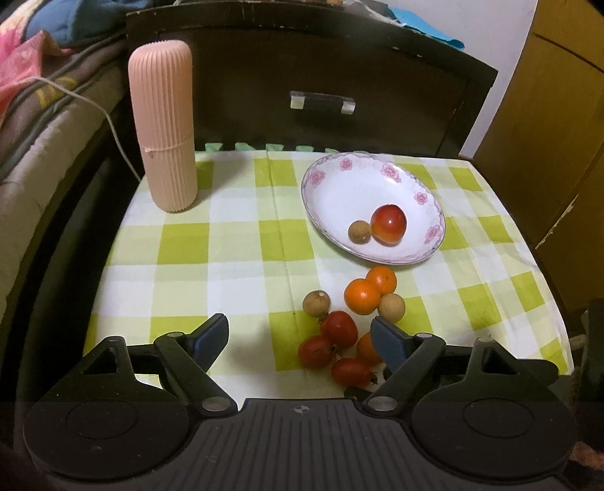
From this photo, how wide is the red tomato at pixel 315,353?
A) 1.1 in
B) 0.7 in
A
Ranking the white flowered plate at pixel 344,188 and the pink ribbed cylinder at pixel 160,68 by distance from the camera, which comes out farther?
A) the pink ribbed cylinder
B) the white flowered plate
B
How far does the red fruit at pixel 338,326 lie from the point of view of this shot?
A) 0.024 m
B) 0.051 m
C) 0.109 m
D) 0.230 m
D
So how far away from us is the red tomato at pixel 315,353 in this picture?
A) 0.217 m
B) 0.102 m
A
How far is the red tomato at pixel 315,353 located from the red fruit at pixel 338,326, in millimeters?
30 mm
